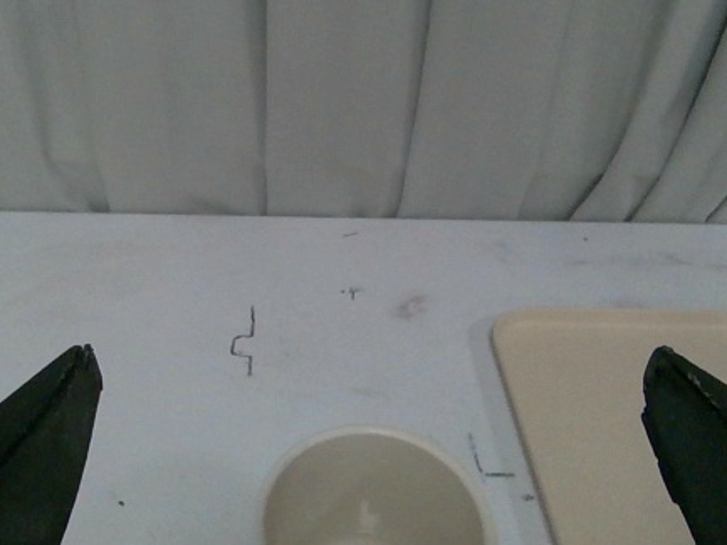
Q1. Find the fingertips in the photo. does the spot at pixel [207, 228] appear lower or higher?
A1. In the photo, the spot at pixel [207, 228] appears higher than the fingertips.

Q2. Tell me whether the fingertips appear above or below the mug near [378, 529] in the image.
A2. In the image, the fingertips are above the mug near [378, 529].

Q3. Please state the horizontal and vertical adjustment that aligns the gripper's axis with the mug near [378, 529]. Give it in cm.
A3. You'd move 3.3 centimetres right and 23.7 centimetres down.

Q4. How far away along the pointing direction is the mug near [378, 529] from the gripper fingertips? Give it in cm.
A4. 13.3 centimetres more.

